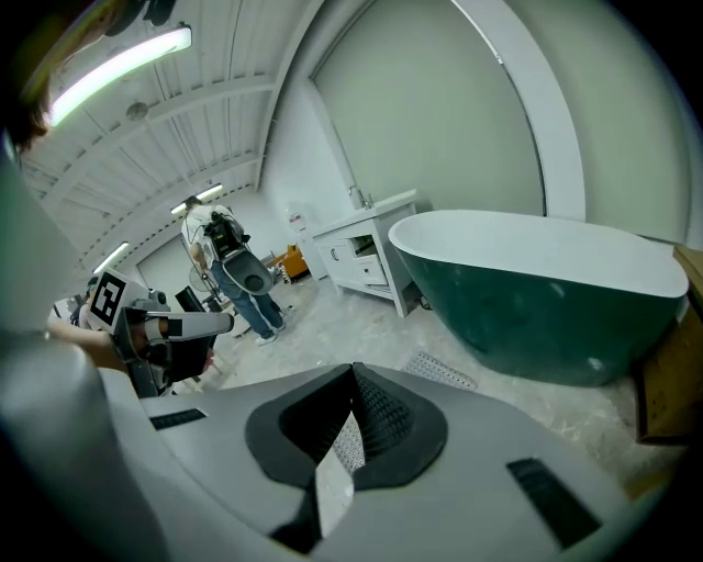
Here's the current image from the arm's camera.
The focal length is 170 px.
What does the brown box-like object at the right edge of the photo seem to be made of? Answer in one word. Cardboard
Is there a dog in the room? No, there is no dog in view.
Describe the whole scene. This is a wide fisheye view of a bright room with white walls, a ribbed curved-looking ceiling and long strip lights. A freestanding tub, dark green outside and white inside, stands on the right near a white vanity cabinet with a faucet. On the left, a person wearing a backpack stands farther back, and parts of a grey gripper fill the foreground.
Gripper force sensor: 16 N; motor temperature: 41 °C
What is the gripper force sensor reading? 16 N
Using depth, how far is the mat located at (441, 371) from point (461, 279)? 55.4 centimetres
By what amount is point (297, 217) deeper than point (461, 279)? 208.9 centimetres
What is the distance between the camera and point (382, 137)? 112.6 centimetres
